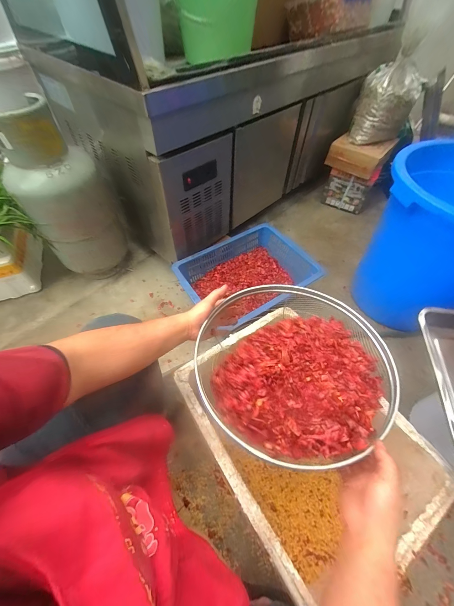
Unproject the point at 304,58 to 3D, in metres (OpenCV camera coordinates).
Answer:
(0.273, -0.863, 0.859)

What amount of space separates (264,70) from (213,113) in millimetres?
216

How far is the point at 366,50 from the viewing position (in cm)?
106.5

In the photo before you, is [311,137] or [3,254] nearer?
[3,254]

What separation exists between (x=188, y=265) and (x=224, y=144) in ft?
1.62

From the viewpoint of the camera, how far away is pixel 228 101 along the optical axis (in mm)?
761

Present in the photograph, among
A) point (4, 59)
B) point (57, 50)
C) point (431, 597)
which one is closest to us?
point (431, 597)

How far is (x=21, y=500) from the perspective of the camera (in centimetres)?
23.2

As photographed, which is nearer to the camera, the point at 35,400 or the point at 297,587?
the point at 35,400

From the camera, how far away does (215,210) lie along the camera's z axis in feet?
3.47

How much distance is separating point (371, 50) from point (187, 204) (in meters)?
1.10

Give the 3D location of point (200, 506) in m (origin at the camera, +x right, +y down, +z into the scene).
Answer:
(-0.079, 0.615, 0.735)

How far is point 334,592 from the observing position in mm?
273

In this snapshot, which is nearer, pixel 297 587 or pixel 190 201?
pixel 297 587

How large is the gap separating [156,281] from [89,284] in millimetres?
345

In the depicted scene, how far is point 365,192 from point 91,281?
162.2 cm

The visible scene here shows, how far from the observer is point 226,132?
853 millimetres

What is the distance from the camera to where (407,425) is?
0.60 m

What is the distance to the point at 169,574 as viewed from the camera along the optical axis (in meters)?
0.36

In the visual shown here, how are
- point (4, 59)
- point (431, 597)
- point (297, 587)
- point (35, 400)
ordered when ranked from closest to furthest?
point (35, 400) < point (297, 587) < point (431, 597) < point (4, 59)

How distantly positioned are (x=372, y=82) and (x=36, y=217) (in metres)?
1.68

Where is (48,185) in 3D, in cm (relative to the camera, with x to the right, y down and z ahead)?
(-63.5, -41.7, 86.6)

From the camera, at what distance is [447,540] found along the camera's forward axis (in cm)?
67.6
